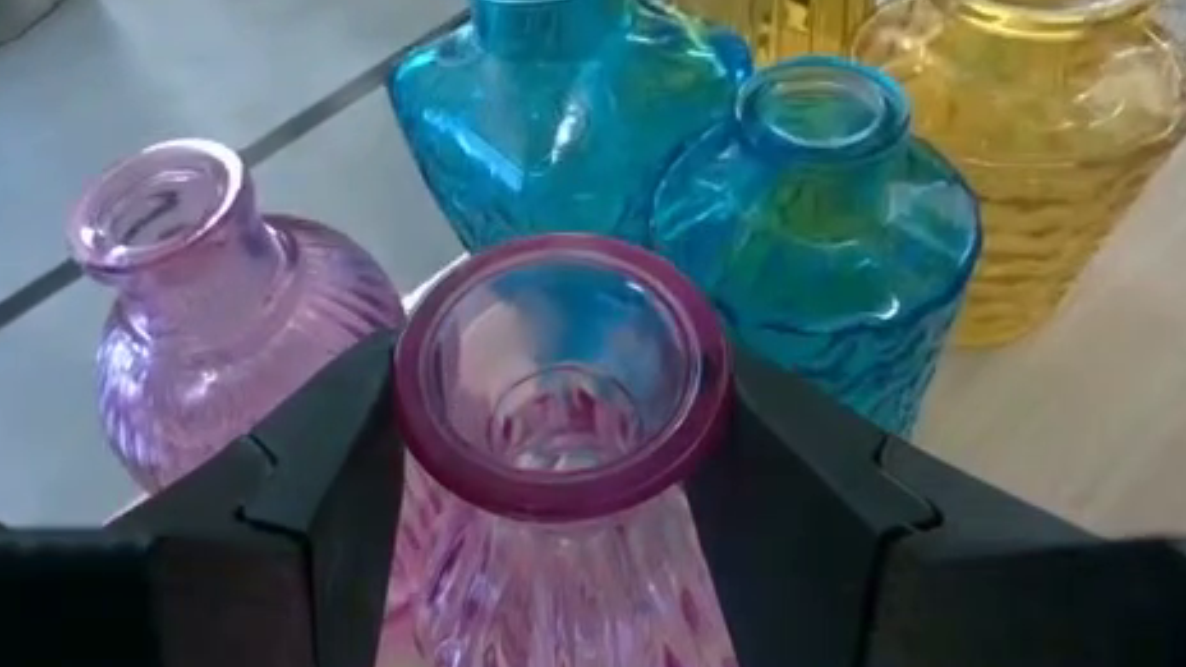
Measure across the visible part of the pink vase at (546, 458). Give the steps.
True size: about 2.9 cm
Edges: (419, 462), (698, 455)
Size in the image = sqrt((698 - 419)^2 + (462 - 455)^2) = 279 px
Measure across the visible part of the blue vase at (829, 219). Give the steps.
True size: about 5.6 cm
Edges: (697, 142), (962, 297)
Size in the image = sqrt((962 - 697)^2 + (297 - 142)^2) = 307 px
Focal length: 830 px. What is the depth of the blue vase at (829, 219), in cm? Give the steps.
Depth = focal length * true size / size in the image = 830 * 5.6 / 307 = 15.1 cm
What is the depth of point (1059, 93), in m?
0.180
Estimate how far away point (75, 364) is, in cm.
147.8
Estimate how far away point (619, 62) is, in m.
0.178
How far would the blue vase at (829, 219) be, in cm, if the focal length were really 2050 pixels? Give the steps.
Depth = focal length * true size / size in the image = 2050 * 5.6 / 307 = 37.4 cm
